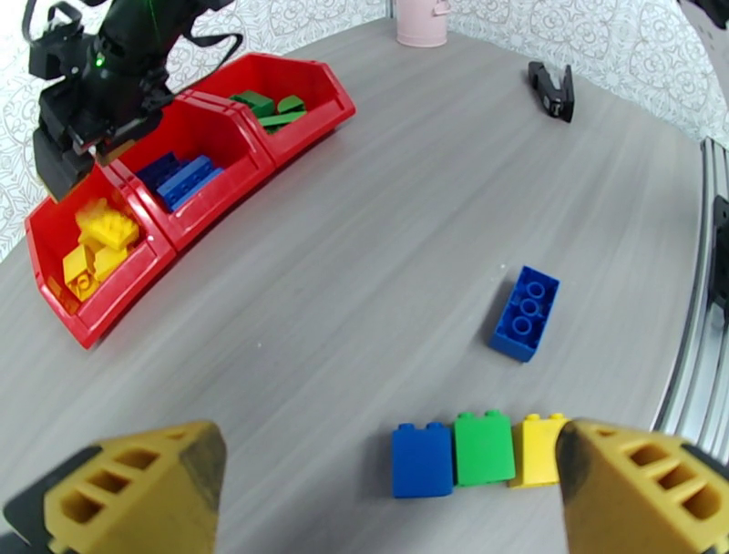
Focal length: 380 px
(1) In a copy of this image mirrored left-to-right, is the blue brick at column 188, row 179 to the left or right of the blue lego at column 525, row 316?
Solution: Right
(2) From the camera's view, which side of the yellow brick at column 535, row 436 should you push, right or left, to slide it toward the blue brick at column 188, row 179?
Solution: Right
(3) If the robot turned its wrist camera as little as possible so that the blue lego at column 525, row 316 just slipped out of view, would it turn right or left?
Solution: Left
